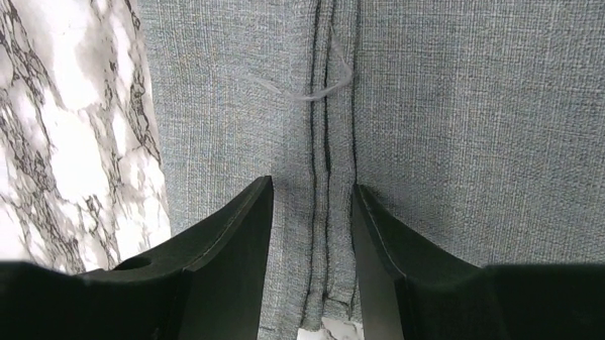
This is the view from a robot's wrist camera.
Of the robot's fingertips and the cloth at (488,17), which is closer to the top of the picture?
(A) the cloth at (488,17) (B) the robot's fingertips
A
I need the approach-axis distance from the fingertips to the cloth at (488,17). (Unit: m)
0.021 metres
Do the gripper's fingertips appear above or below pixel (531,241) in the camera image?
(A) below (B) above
B
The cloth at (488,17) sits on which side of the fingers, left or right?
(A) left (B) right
B
